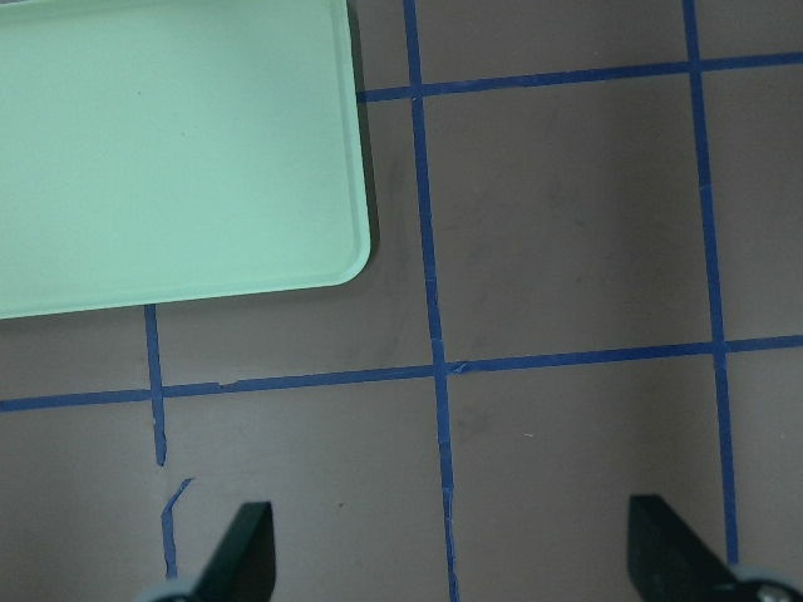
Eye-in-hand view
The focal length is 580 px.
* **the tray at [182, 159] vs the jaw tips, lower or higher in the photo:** Higher.
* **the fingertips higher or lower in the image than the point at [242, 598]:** Higher.
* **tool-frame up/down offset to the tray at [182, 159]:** 14.3 centimeters up.
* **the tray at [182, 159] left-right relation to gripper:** Left.
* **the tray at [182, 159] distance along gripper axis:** 34.7 centimeters.
